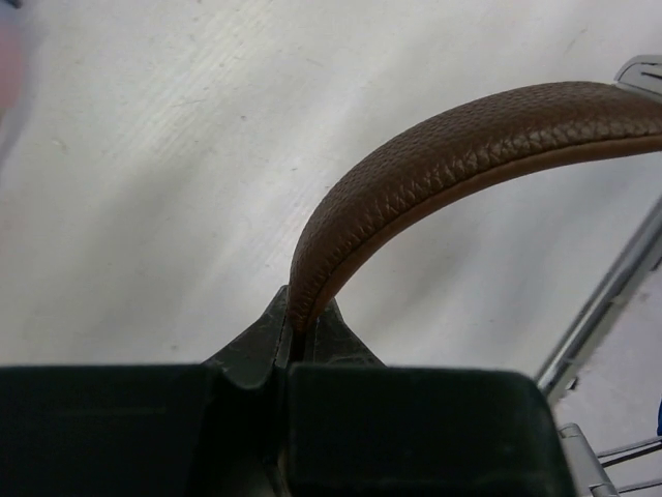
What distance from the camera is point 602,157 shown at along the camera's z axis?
79 mm

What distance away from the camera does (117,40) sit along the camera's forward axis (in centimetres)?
19.3

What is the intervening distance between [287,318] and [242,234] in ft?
0.42

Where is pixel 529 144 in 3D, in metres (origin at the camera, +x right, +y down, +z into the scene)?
(0.040, -0.021, 0.078)

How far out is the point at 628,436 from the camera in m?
0.38

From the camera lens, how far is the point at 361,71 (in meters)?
0.23

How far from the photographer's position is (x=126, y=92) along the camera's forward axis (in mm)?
198

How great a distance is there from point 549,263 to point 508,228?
0.169ft

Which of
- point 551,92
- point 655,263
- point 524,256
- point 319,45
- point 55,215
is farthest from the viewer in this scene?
point 655,263

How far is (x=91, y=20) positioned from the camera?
18.8 centimetres

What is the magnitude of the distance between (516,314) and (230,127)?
244mm

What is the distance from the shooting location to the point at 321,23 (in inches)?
8.77

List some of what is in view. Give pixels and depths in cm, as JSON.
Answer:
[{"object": "dark brown stitched headband", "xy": [455, 155], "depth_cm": 8.2}]

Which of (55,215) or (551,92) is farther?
(55,215)

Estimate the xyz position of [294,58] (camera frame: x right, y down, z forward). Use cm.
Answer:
(-1.6, -10.6, 22.1)

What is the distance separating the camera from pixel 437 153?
8.4 centimetres

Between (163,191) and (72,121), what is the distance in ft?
0.17

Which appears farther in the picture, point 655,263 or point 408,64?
point 655,263
